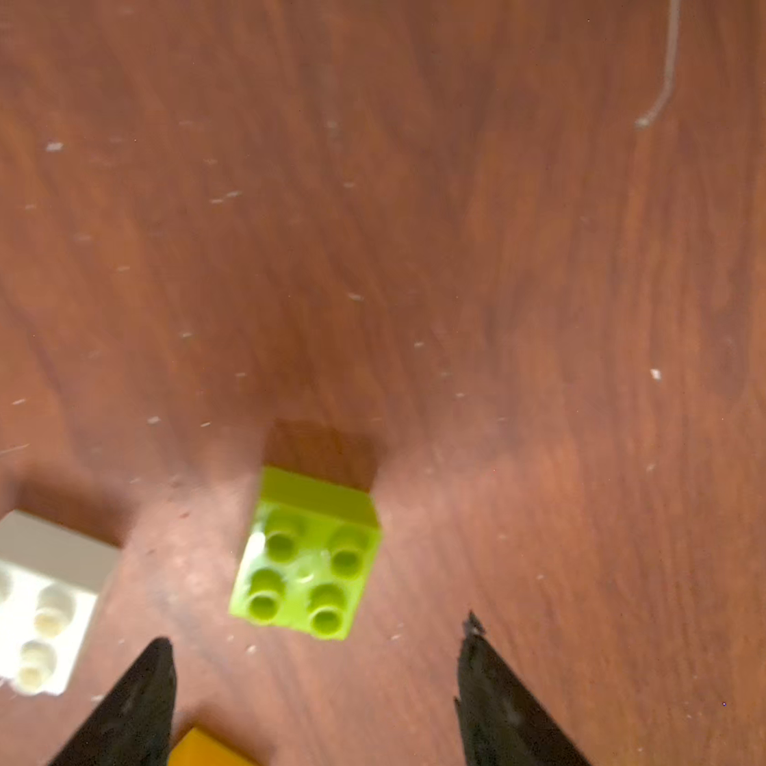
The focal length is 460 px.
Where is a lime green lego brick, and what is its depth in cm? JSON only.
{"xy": [313, 543], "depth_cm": 11.0}
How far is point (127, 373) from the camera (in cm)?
11.6
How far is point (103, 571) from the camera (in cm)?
12.0
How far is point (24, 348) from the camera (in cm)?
11.3
